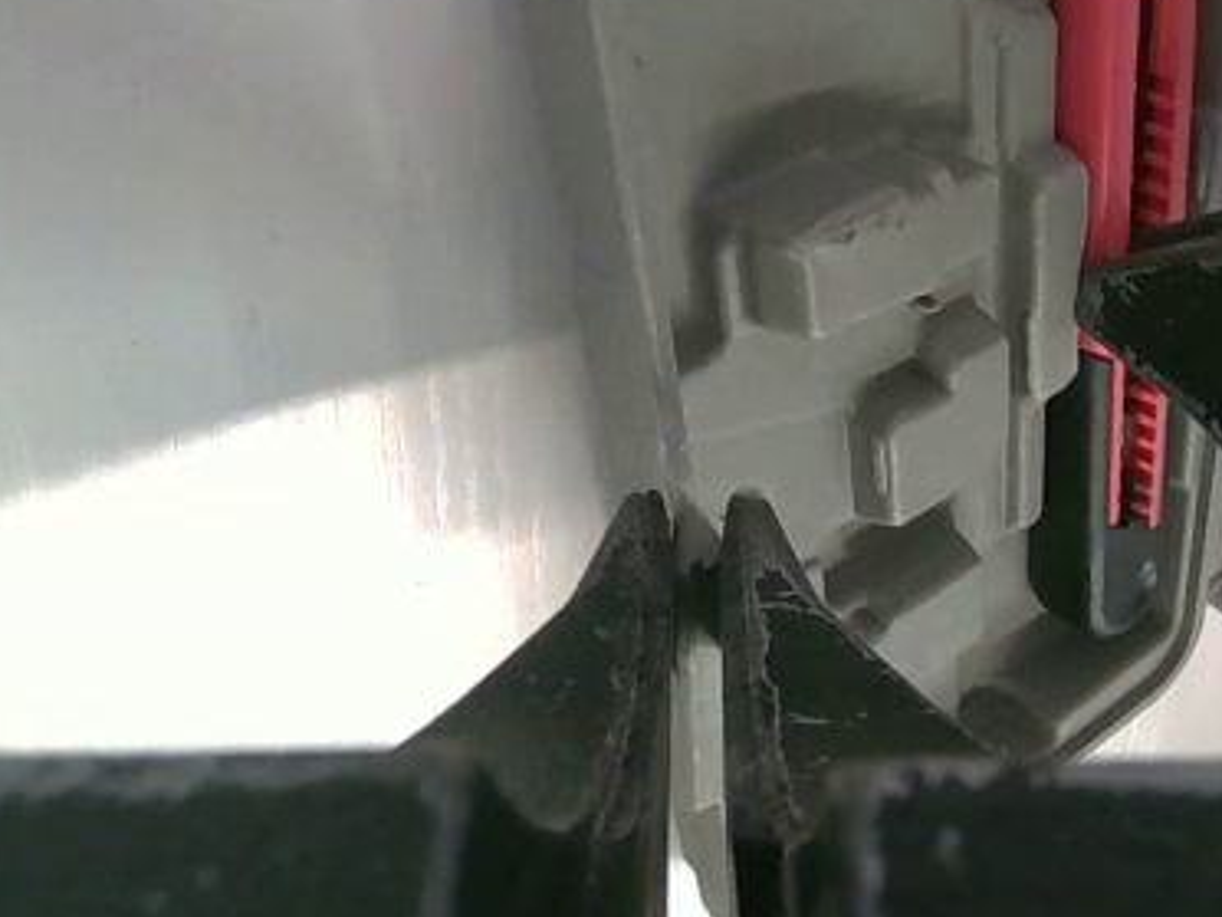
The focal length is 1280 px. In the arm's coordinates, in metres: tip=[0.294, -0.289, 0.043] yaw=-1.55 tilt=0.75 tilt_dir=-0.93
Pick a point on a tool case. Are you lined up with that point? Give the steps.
Tool case: pixel (822, 24)
Spot straight below the gripper: (561, 429)
Error right in the picture ≈ 0.040 m
Error up in the picture ≈ 0.049 m
Picture right, in the arm's axes = (cos(yaw), sin(yaw)) = (cos(-1.55), sin(-1.55)) = (0.021, -1.000)
Picture up, in the arm's axes = (-sin(yaw), cos(yaw)) = (1.000, 0.021)
Move = error right × picture right + error up × picture up = 0.040 × (0.021, -1.000) + 0.049 × (1.000, 0.021) = (0.050, -0.039) m
Goal = tip + move = (0.294, -0.289) + (0.050, -0.039) = (0.344, -0.328) m
Distance to move = √(0.050² + (-0.039)²) = 0.063 m
Lined up (within 0.02 m)? 0.063 ≥ 0.02, so no
